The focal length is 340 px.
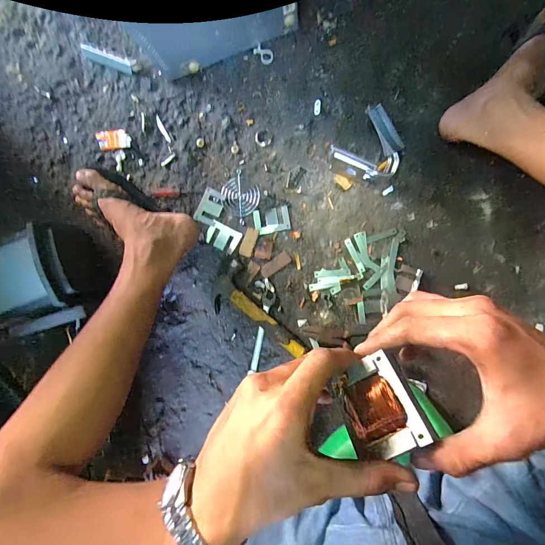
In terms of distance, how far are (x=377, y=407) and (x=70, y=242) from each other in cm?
55.4

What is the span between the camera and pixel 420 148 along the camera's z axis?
61.1cm

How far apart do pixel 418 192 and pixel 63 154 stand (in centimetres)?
69.3

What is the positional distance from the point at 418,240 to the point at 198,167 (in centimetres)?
43.4

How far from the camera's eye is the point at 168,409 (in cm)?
64.7

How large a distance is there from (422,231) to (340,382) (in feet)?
1.467

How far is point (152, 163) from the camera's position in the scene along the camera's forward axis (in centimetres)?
67.4

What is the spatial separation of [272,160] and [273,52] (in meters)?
0.208

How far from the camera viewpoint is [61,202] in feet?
2.233

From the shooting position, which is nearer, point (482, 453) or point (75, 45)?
point (482, 453)

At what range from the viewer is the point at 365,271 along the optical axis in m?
0.616

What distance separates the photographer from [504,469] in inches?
13.08

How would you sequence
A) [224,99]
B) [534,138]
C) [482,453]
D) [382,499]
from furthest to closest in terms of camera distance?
1. [224,99]
2. [534,138]
3. [382,499]
4. [482,453]

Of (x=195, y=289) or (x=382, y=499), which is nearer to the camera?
(x=382, y=499)

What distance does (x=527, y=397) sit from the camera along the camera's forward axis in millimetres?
202

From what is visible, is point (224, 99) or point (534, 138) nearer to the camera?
point (534, 138)

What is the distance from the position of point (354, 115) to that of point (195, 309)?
468 millimetres

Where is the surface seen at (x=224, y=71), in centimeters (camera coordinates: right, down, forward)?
(-9.2, -38.7, 65.6)

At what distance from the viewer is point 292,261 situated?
62.6 centimetres

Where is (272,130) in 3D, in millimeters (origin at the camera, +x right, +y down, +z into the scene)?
(1, -268, 645)

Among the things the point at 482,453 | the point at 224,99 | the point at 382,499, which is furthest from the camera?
the point at 224,99

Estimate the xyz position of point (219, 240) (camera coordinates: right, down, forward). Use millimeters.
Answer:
(-100, -61, 644)

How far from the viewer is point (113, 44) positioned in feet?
2.236
